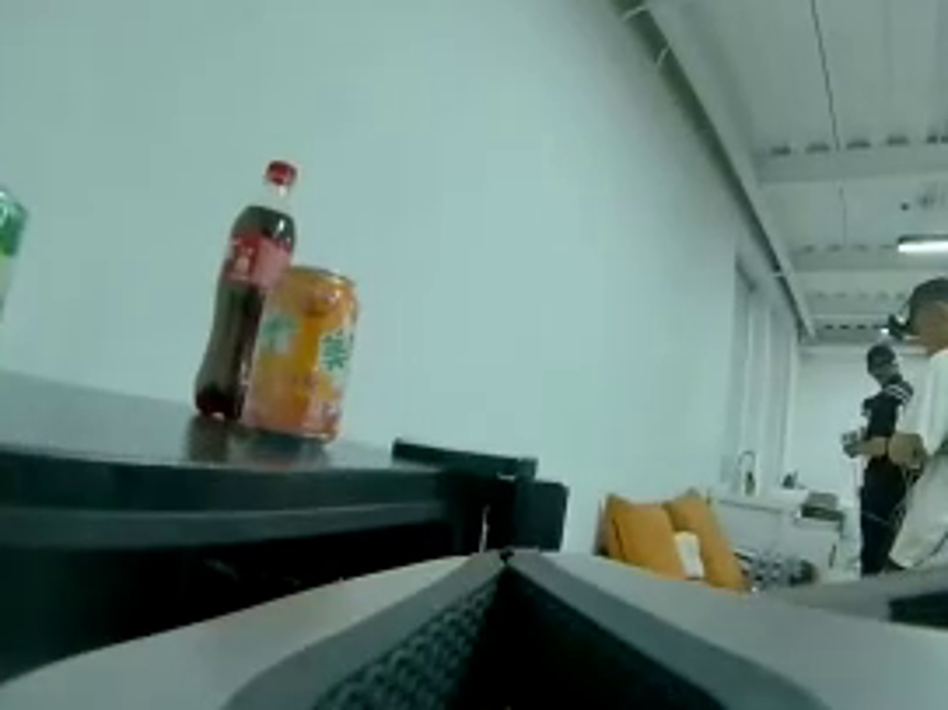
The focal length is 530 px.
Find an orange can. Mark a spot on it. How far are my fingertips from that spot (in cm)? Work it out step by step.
Where the fingertips would meet: at (519, 541), depth ≈ 11.0 cm
Orange can: at (302, 355), depth ≈ 32.2 cm
Forward = object depth - fingertip depth = 32.2 - 11.0 = 21.2 cm
Right of the fingertips ≈ -12.2 cm
Down from the fingertips ≈ -1.8 cm
Straight-line distance = √(forward² + right² + down²) = √(21.2² + (-12.2)² + (-1.8)²) = 24.5 cm
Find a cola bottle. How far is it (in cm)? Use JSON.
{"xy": [264, 236], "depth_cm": 44.9}
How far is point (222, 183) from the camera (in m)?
0.718
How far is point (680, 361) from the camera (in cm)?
226.3
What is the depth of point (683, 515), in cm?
201.5
